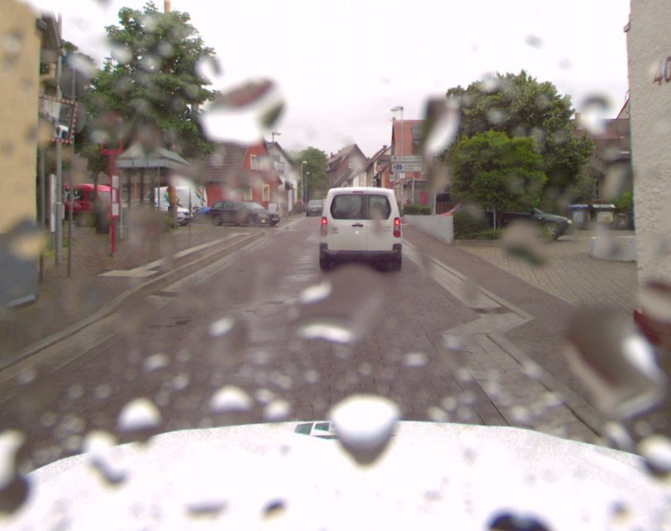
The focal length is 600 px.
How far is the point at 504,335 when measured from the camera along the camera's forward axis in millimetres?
6720

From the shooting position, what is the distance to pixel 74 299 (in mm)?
8864

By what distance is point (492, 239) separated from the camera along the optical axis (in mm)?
19527

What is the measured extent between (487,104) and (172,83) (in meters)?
19.2

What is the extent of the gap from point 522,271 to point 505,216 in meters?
9.56

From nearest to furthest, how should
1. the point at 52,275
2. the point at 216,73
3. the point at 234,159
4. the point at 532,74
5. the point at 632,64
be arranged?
the point at 632,64, the point at 52,275, the point at 216,73, the point at 532,74, the point at 234,159

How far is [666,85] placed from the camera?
5.45 metres

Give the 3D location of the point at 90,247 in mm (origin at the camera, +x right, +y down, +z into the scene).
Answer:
(-7011, -576, 17338)

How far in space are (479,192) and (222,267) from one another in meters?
9.66

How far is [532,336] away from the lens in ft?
22.1

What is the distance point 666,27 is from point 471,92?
30.8 metres

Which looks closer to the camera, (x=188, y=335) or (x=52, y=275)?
(x=188, y=335)

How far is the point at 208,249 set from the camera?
1647cm

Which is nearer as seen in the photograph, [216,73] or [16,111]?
[16,111]

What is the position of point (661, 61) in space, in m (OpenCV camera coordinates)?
(3.06, -1.89, 5.48)

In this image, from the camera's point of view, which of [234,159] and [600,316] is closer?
[600,316]

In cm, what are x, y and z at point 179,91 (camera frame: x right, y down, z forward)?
(-601, -662, 2254)

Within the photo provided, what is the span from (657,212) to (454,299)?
381 centimetres

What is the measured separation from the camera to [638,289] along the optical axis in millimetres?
6187

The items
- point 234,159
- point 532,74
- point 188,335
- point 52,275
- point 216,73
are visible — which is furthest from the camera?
point 234,159

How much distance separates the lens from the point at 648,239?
6028mm

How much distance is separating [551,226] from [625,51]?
1580 cm

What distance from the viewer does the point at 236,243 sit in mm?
19288
